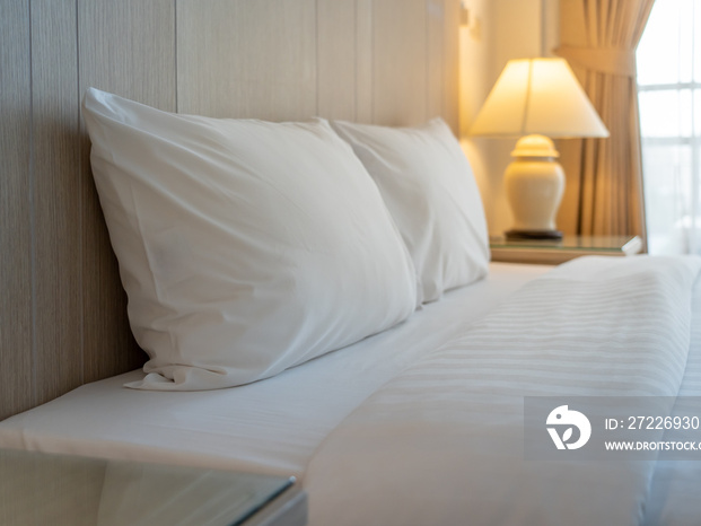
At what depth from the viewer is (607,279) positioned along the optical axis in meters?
1.68

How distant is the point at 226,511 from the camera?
20.9 inches

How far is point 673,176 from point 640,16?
0.68 m

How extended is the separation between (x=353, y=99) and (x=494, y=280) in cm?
60

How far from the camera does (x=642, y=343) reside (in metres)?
1.07

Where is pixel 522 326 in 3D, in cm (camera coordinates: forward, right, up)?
(122, 25, -9)

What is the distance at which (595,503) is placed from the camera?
683 mm

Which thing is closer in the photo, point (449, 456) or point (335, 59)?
point (449, 456)

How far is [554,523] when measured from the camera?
0.68 meters

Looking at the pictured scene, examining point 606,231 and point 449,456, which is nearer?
point 449,456

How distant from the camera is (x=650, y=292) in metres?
1.41

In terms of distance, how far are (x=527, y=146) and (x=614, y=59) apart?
0.76m

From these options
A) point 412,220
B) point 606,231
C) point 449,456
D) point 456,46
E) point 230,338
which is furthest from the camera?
point 606,231

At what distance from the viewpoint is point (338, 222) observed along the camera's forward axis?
1305mm

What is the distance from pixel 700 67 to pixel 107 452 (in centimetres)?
314

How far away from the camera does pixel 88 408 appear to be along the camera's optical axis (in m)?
1.03

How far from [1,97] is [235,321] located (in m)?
0.41

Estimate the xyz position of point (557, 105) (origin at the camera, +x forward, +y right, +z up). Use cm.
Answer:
(286, 72, 55)

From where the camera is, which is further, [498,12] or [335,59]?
[498,12]

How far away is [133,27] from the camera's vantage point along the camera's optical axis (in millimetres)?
1283

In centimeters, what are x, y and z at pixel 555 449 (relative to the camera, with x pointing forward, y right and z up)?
(74, 19, -17)

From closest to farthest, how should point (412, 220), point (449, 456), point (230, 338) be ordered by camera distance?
point (449, 456) < point (230, 338) < point (412, 220)

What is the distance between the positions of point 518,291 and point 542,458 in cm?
89
